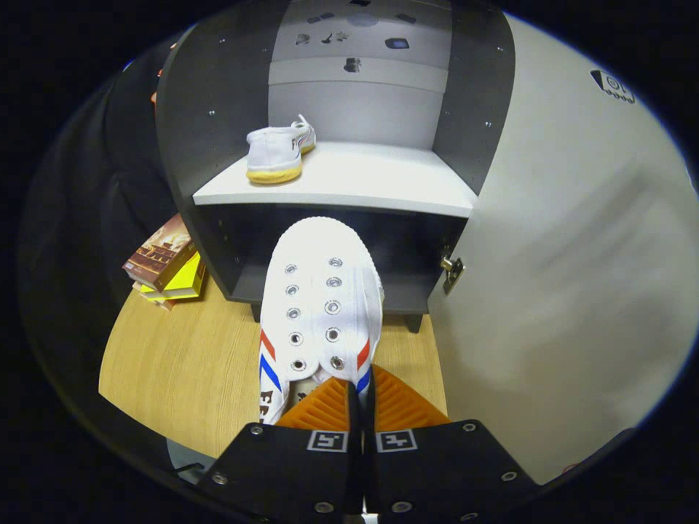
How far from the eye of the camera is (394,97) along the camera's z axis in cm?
33.3

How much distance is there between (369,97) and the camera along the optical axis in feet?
1.10

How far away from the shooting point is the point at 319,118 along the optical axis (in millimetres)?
374

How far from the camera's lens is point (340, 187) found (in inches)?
9.47

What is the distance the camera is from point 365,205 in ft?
0.79

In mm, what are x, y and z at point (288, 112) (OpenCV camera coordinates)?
(-121, -329, 361)

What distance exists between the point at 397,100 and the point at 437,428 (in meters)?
0.50

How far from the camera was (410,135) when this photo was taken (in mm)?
392

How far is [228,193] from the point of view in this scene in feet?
0.75

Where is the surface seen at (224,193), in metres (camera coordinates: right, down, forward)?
(-0.139, -0.087, 0.230)

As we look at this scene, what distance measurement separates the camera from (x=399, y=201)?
0.24 metres

